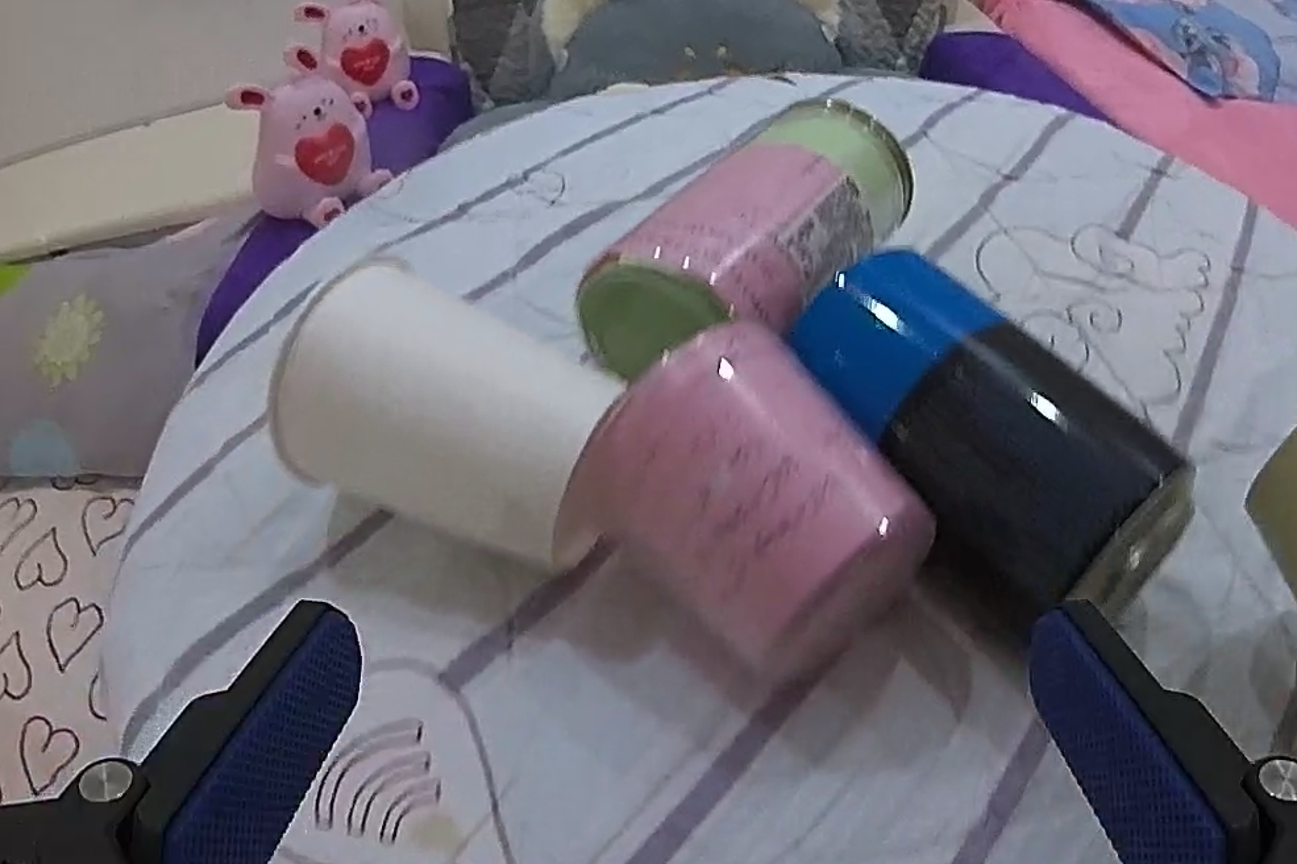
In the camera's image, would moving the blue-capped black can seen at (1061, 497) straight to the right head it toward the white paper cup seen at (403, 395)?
No
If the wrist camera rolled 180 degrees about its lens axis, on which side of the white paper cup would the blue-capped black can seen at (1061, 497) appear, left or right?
Left
